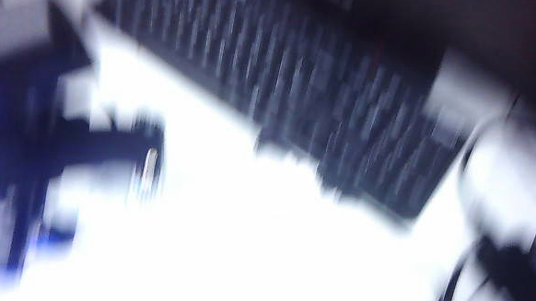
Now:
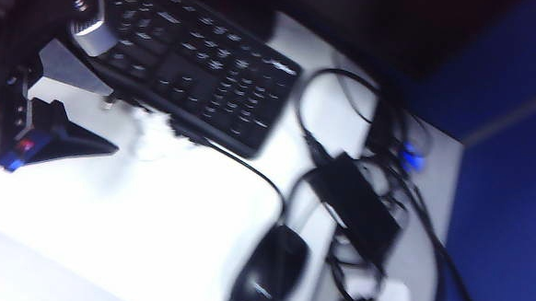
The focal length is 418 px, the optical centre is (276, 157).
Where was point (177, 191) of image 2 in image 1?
[320, 251]
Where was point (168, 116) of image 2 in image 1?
[320, 163]
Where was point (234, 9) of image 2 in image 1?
[400, 45]
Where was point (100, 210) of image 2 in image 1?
[241, 263]
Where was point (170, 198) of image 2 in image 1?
[312, 259]
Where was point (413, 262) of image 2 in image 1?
out of view
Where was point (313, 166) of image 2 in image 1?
[481, 238]
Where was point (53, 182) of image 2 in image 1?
[199, 228]
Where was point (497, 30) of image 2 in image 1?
out of view
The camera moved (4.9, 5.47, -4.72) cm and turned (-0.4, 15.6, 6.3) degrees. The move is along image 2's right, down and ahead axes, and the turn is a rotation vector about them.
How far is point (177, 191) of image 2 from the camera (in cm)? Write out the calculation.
Match in image 1: (320, 251)
Lens distortion: small
With the camera's turn undone = (320, 251) rotated by (0.4, -15.6, -6.3) degrees = (216, 249)
Parallax in y = 249 - 191 = 58 px
Pixels from centre = 249 - 157 = 92 px
Depth = (focal length × move down - pixels from centre × move ahead) / parallax = (418 × 5.47 - 92 × (-4.72)) / 58 = (2286.46 - (-434.24)) / 58 = 2720.7 / 58 = 46.9 cm
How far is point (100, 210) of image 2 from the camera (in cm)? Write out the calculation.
Match in image 1: (241, 263)
Lens distortion: small
With the camera's turn undone = (241, 263) rotated by (0.4, -15.6, -6.3) degrees = (134, 276)
Parallax in y = 276 - 210 = 66 px
Pixels from centre = 276 - 157 = 119 px
Depth = (focal length × move down - pixels from centre × move ahead) / parallax = (418 × 5.47 - 119 × (-4.72)) / 66 = (2286.46 - (-561.68)) / 66 = 2848.14 / 66 = 43.2 cm
